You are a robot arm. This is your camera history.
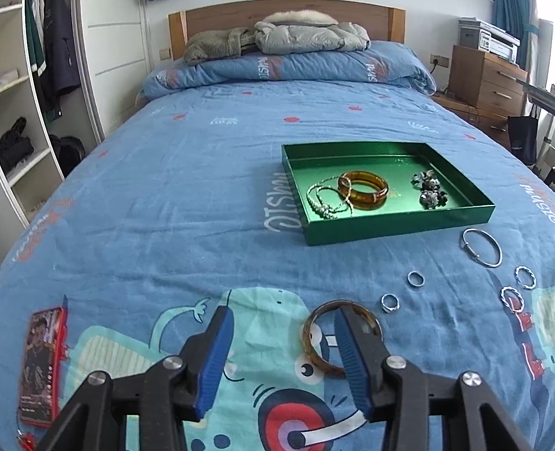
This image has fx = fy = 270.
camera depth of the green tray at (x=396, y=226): 301 mm
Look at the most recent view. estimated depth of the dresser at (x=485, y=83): 1170 mm
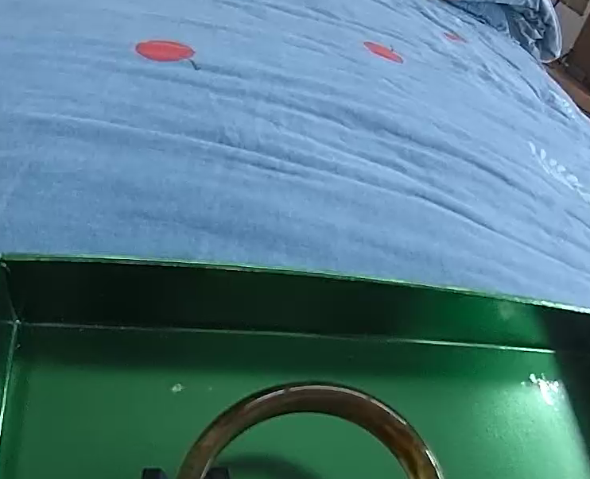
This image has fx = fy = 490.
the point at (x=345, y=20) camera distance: 544 mm
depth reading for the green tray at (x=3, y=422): 118 mm
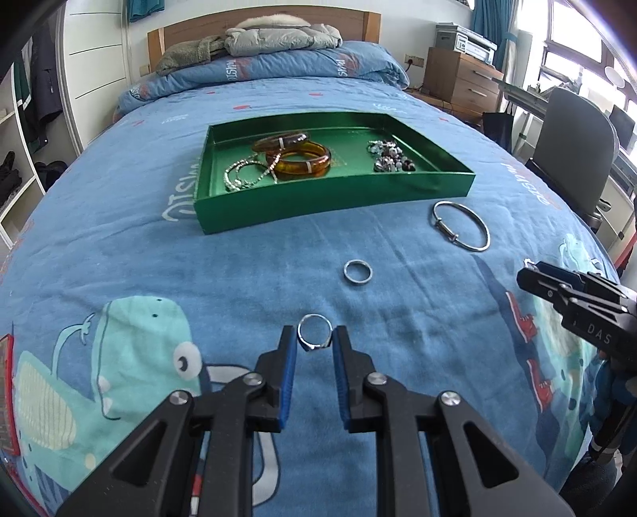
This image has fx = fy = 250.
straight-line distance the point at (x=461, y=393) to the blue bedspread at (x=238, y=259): 184 mm
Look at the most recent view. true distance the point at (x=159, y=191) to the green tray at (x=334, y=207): 205 mm
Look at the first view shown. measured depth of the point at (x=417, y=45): 1401 mm
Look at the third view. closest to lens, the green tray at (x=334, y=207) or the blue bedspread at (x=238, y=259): the blue bedspread
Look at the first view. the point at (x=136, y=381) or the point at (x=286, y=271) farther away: the point at (x=286, y=271)
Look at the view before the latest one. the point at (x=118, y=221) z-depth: 193 mm
